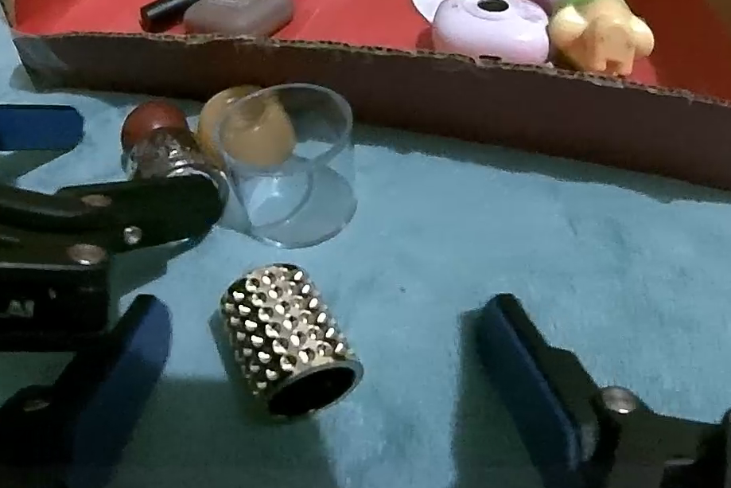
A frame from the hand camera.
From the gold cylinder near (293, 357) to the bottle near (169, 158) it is 7.6 cm.
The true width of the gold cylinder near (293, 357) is 2.4 cm.
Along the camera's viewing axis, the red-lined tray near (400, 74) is 14.6 cm out.
